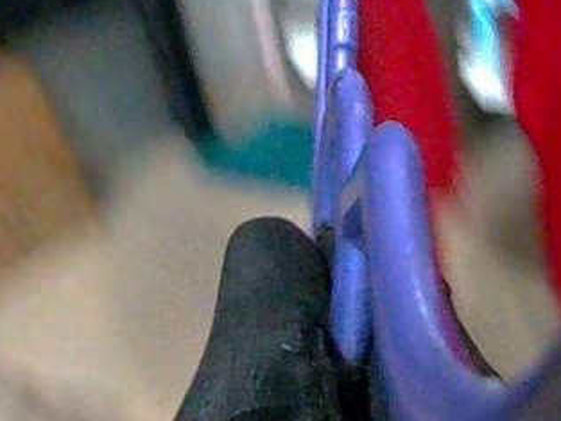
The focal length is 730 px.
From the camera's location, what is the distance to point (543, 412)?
57 millimetres

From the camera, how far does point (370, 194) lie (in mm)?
68

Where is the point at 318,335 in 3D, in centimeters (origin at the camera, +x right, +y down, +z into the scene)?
(0.4, 1.2, 7.0)

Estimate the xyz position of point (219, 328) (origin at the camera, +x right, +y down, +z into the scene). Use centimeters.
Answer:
(-0.6, 1.2, 7.5)

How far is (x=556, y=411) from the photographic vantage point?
0.185ft

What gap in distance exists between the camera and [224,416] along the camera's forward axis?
0.063 metres

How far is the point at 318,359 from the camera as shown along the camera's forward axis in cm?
6.7

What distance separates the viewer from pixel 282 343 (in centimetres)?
6.8

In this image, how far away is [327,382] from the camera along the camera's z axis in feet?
0.213

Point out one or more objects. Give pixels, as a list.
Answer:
- purple hanger (346, 171)

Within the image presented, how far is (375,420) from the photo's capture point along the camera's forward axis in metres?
0.066
